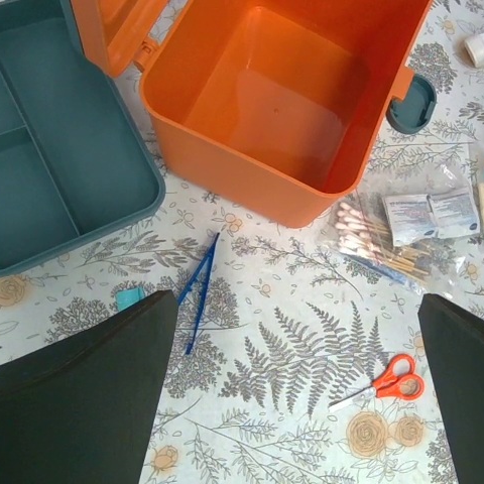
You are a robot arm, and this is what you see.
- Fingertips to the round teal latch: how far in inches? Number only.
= 9.2
